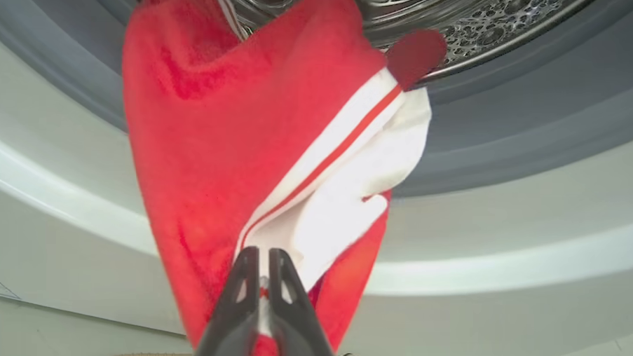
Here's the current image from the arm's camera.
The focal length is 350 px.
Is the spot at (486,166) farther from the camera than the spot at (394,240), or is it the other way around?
spot at (394,240)
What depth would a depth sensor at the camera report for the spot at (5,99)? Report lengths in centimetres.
13.6
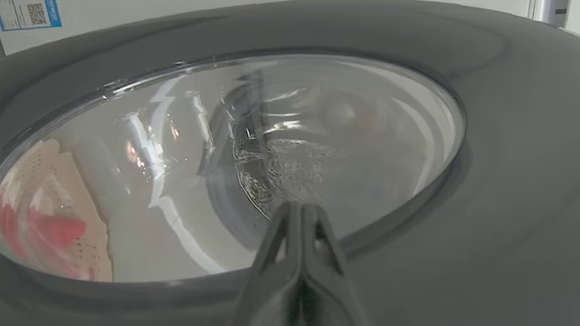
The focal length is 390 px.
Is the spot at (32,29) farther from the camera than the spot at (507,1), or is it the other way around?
spot at (32,29)
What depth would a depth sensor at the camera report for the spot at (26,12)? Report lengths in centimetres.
48.2
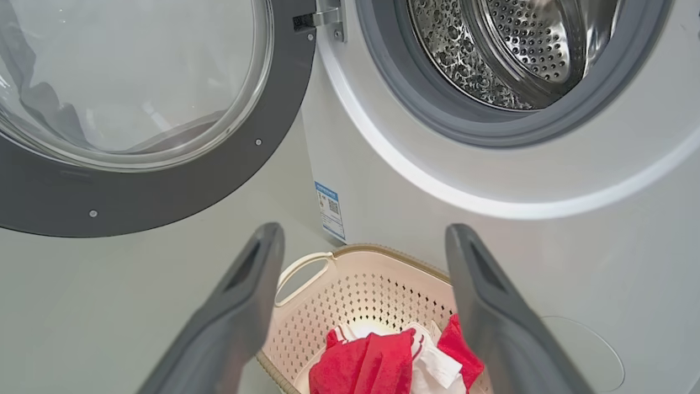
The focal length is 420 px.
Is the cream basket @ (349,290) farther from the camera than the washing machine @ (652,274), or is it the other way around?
cream basket
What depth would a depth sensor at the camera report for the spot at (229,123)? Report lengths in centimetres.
47.0
